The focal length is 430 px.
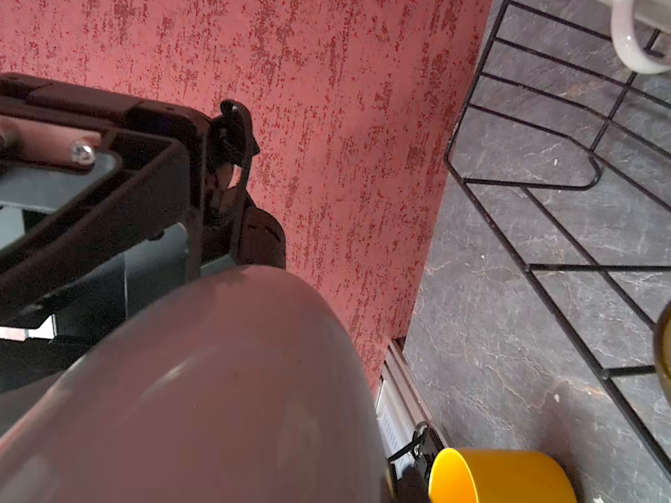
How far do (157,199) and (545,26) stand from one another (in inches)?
19.27

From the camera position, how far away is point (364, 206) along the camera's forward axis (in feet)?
2.311

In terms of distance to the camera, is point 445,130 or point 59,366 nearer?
point 59,366

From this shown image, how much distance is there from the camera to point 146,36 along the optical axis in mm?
593

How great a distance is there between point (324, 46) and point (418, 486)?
637 millimetres

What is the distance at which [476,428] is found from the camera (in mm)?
478

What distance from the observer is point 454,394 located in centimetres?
53.4

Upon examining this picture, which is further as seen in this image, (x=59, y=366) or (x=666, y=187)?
(x=666, y=187)

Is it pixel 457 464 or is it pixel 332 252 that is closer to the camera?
pixel 457 464

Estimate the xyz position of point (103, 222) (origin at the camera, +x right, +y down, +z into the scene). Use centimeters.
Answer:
(-5.4, -0.6, 10.7)

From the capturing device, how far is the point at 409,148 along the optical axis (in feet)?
2.260

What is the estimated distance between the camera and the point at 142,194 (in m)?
0.117

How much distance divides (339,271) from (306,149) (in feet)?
0.644

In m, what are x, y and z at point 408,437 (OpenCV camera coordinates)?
(0.114, 0.266, 0.643)

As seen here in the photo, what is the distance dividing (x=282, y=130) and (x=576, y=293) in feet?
1.513

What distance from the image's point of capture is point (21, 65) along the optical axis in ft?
1.913

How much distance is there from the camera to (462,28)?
649 mm
